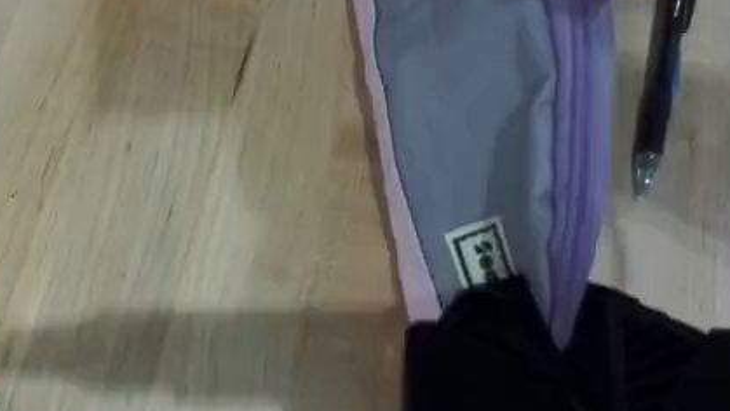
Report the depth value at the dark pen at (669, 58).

306 mm

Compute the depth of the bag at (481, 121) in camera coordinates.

184 mm

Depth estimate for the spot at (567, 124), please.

162 mm

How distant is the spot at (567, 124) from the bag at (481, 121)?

28 mm

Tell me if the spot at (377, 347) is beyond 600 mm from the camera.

No

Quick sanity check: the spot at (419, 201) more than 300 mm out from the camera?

No

